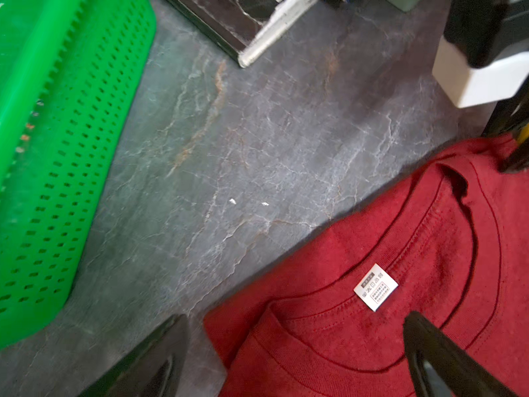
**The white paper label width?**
2.5cm

